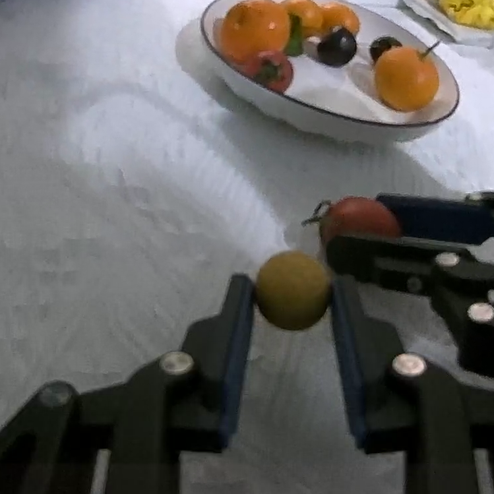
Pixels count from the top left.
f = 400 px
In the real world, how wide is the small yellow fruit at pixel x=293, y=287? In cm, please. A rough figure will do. 2
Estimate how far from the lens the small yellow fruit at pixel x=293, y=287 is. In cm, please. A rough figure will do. 11
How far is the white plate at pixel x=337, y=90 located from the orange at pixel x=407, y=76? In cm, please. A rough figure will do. 5
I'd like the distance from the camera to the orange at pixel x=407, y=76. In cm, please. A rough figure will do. 24
